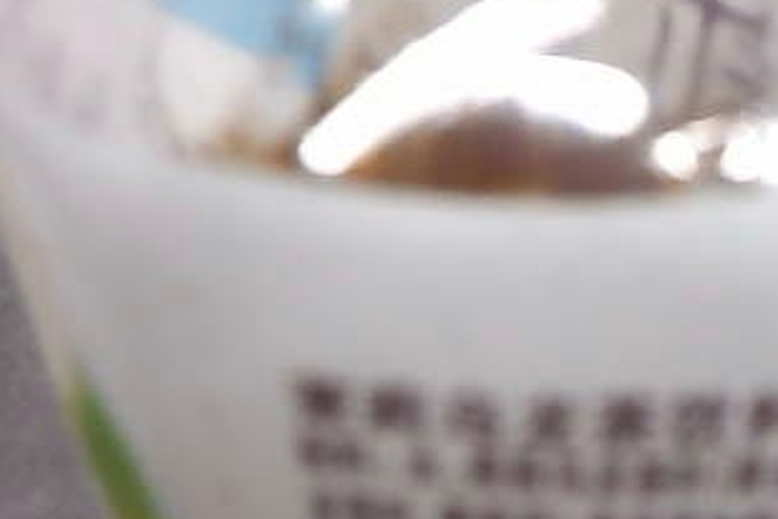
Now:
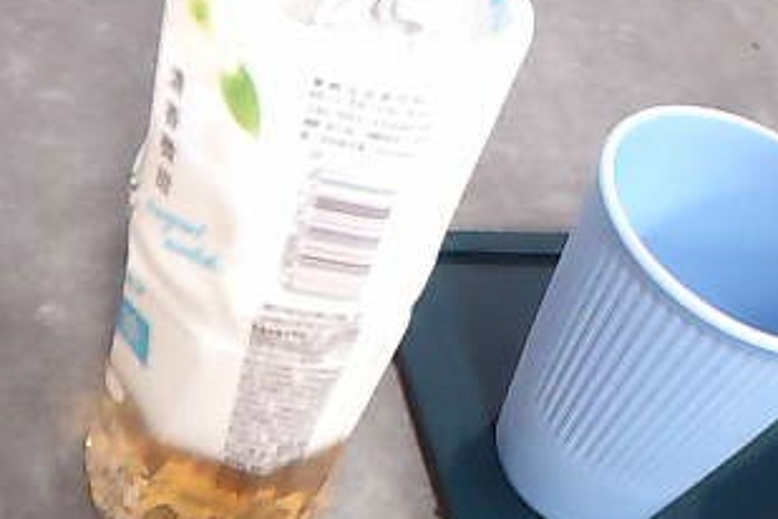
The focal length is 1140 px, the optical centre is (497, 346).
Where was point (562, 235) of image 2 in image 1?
out of view
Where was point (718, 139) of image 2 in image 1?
out of view
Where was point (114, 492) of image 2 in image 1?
out of view
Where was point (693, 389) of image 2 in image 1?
out of view
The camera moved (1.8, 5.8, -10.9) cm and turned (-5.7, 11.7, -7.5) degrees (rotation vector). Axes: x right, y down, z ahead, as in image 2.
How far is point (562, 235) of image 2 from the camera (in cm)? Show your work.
Match in image 1: out of view, so can't triangulate
Estimated depth: about 42.7 cm
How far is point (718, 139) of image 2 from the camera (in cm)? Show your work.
Match in image 1: out of view, so can't triangulate
Estimated depth: about 31.5 cm
